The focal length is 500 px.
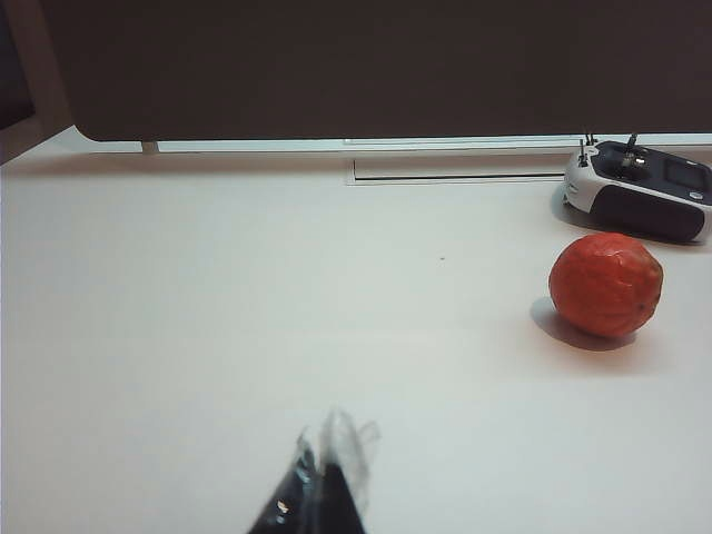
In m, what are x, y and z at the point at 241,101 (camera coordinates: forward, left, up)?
(0.745, 0.182, 0.245)

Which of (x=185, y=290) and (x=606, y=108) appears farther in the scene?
(x=606, y=108)

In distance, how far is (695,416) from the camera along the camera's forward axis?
0.309m

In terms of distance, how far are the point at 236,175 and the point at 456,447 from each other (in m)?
0.526

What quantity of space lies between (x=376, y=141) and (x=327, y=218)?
275mm

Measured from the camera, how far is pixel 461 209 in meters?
0.592

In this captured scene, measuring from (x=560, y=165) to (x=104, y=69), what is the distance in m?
0.659

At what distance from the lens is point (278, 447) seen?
29.0 cm

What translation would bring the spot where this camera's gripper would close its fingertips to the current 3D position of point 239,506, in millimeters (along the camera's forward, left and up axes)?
(163, 55, -83)

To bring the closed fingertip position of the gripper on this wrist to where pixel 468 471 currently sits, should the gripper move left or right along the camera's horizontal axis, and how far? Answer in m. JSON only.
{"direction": "right", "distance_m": 0.065}

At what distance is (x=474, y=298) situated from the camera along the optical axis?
16.73 inches

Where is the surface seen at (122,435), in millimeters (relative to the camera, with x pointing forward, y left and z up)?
(299, 143, -98)

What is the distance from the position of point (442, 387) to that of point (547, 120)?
58.5cm

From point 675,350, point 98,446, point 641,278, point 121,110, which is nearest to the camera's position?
point 98,446

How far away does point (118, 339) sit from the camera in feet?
1.248

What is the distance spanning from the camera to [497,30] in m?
0.700

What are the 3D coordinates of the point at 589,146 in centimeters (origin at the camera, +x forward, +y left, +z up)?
(60.7, -26.7, 14.6)

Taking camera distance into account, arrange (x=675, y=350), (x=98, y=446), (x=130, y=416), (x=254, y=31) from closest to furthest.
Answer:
(x=98, y=446) < (x=130, y=416) < (x=675, y=350) < (x=254, y=31)

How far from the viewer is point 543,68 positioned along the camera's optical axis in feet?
2.399

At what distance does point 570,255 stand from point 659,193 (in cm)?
20.7

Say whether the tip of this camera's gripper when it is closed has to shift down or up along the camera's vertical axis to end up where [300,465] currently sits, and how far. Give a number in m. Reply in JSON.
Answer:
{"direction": "down", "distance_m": 0.069}

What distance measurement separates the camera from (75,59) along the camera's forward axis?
27.55 inches

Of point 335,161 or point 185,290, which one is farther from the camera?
point 335,161

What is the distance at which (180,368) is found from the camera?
0.350 metres

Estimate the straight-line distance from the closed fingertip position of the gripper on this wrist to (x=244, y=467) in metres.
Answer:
0.206

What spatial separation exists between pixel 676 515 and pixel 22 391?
15.38 inches

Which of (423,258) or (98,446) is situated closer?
(98,446)
